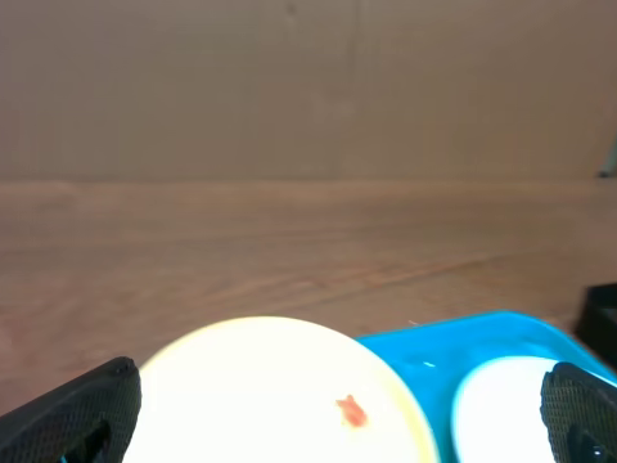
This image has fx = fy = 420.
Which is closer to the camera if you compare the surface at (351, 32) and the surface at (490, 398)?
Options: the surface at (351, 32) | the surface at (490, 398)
the surface at (490, 398)

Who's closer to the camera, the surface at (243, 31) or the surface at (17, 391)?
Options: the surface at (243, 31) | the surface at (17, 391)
the surface at (17, 391)

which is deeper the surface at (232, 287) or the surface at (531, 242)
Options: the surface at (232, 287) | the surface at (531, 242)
the surface at (531, 242)

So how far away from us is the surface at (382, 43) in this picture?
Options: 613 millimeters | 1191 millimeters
613 millimeters

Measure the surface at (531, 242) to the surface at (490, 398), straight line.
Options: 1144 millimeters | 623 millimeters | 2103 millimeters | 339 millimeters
339 millimeters

